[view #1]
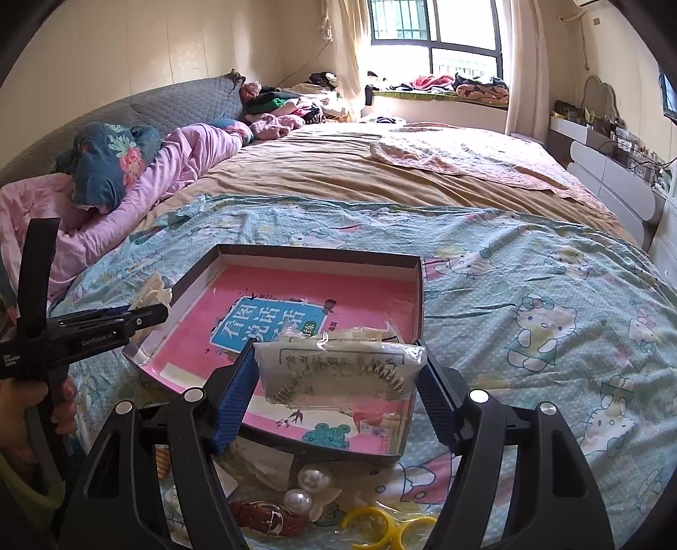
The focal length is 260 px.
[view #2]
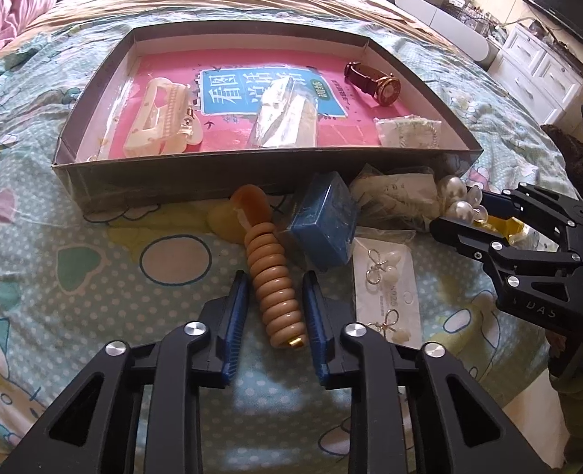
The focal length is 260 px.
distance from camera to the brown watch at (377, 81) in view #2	21.0 centimeters.
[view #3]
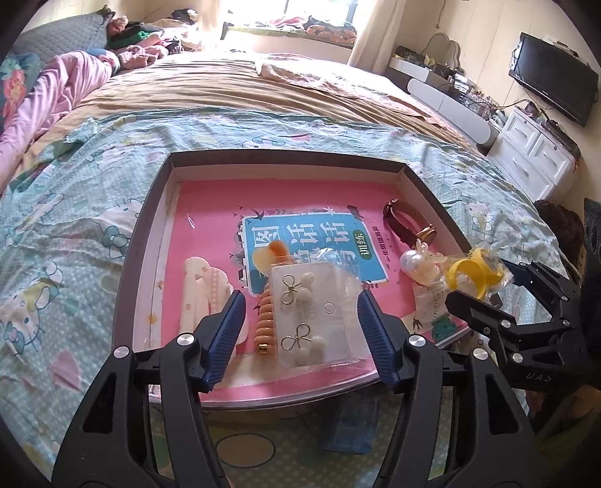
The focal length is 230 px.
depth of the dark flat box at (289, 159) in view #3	25.0 centimeters.
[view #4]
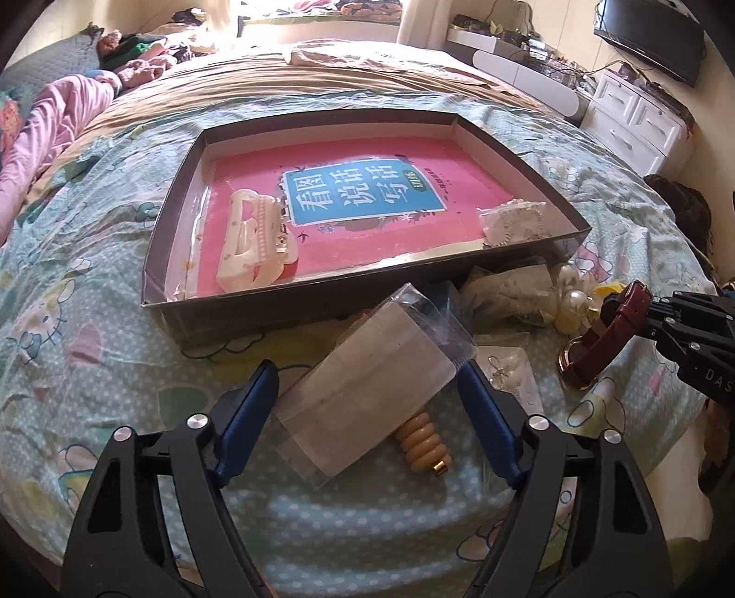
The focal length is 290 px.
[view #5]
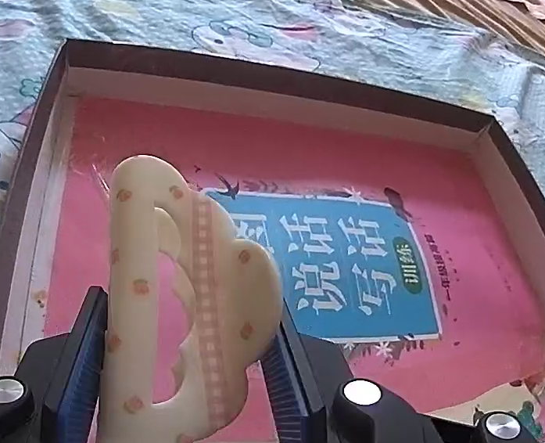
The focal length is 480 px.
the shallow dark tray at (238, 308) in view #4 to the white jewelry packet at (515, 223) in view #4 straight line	19.7 centimeters.
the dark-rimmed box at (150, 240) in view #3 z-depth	15.6 centimeters.
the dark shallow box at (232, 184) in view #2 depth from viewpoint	13.1 centimeters.
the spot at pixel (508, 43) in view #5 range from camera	55.0 centimeters.
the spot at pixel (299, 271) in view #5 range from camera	22.6 centimeters.
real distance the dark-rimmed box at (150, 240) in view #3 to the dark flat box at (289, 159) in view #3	16.8 centimeters.
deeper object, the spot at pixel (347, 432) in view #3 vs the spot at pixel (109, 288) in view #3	The spot at pixel (109, 288) in view #3.
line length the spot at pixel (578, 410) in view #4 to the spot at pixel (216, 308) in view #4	19.5 centimeters.
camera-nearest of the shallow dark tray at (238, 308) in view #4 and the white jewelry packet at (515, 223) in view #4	The shallow dark tray.
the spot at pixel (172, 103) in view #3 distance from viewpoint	40.1 centimeters.
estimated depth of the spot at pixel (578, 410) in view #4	12.0 centimeters.
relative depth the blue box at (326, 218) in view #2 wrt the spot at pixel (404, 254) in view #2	-2.4 centimeters.
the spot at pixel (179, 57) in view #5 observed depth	25.1 centimeters.
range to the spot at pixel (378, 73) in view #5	38.1 centimeters.
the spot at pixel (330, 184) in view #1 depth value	61.9 centimeters.
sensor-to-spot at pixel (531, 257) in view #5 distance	28.9 centimeters.
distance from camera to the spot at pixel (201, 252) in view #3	17.9 centimeters.
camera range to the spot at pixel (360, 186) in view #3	28.4 centimeters.
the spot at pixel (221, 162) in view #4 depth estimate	23.8 centimeters.
